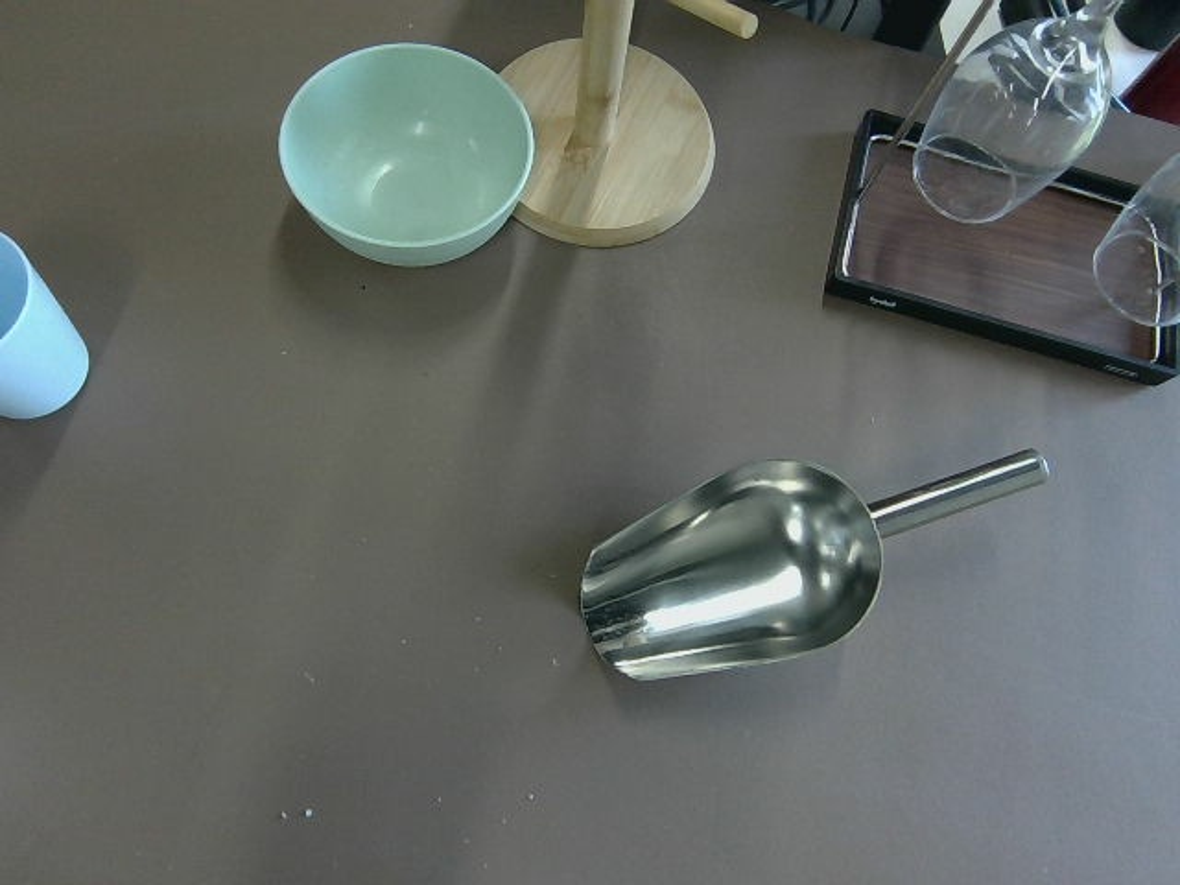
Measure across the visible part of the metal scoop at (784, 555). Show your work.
Real size ≈ 23.9 cm
Opposite edges: (585, 617), (1047, 475)
Size in the image = √((1047 - 585)² + (617 - 475)²) = 483 px
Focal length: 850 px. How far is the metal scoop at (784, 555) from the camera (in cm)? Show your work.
Distance = focal length · real size / size in the image = 850 · 23.9 / 483 = 42.1 cm
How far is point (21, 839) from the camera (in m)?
0.377
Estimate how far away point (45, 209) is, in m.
0.487
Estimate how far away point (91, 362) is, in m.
0.458
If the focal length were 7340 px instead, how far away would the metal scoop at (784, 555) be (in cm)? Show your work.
Distance = focal length · real size / size in the image = 7340 · 23.9 / 483 = 363.2 cm
